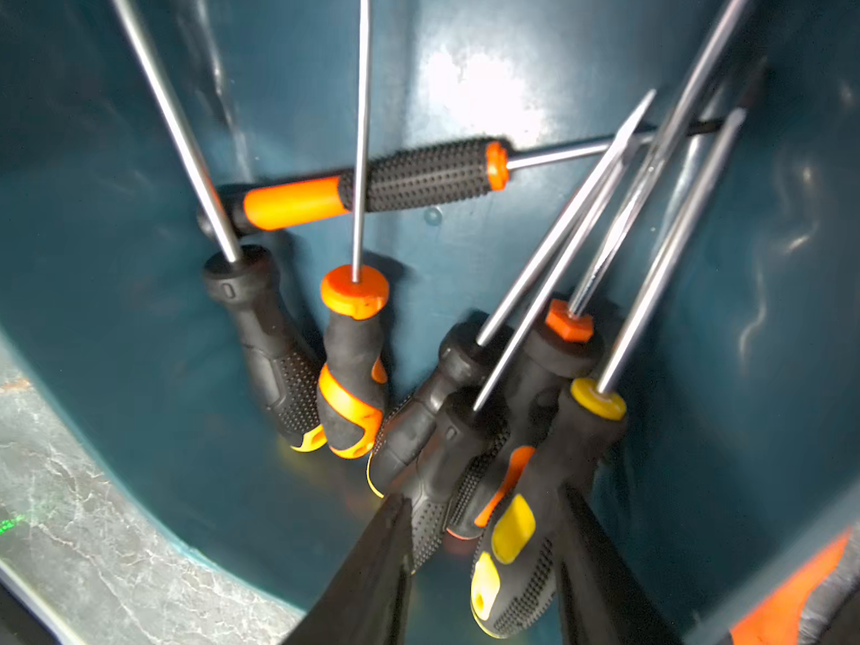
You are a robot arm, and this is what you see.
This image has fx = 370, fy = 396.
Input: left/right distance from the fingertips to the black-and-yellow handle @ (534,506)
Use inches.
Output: Best guess: 0.6 in right.
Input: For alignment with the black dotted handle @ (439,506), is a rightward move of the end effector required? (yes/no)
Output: No.
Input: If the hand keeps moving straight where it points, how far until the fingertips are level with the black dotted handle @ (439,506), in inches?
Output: 0.7 in in the pointing direction.
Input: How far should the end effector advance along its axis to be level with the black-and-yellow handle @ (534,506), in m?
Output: 0.008 m.
